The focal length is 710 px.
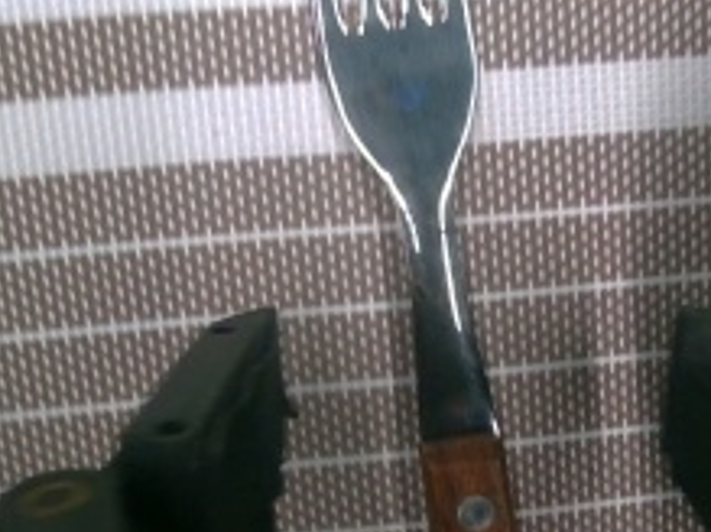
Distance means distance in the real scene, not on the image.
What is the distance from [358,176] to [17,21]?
0.06 meters

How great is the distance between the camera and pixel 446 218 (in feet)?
0.37

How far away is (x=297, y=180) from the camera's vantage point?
4.45 inches

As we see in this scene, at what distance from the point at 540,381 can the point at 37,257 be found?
83mm

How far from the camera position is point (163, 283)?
0.12 m

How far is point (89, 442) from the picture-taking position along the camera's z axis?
0.12m

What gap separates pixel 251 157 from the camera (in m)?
0.11

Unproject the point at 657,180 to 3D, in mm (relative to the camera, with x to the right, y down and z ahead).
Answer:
(50, -14, 114)

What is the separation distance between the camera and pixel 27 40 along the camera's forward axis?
112mm

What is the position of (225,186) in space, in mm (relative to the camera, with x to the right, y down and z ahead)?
(-20, -12, 113)

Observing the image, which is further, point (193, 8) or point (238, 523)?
point (193, 8)

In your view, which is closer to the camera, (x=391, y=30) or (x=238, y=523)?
(x=238, y=523)

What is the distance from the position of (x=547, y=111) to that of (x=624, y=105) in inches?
0.51

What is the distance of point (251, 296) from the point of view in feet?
0.38

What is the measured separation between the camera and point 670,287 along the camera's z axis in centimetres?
11.5

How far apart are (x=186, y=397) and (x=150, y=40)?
0.06m

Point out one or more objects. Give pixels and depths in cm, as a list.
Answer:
- fork (426, 199): 11.2 cm
